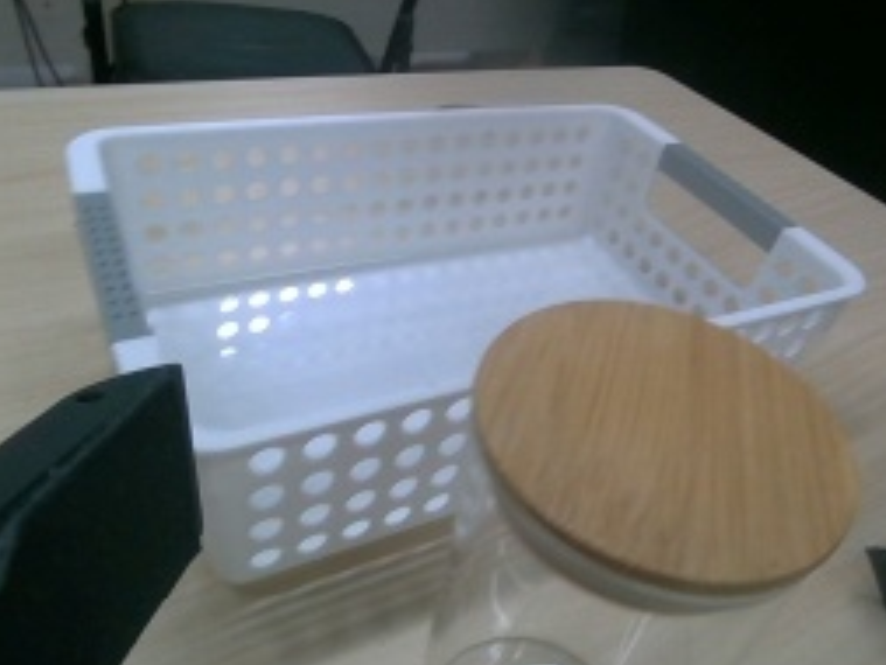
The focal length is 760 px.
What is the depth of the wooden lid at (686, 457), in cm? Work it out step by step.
True span ≈ 6.5 cm
Edges: (485, 357), (842, 535)
Span in the image = √((842 - 485)² + (535 - 357)²) = 399 px
Depth = focal length × true span / span in the image = 760 × 6.5 / 399 = 12.4 cm
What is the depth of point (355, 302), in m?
0.350
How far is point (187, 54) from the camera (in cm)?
111.2
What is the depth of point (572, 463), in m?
0.120
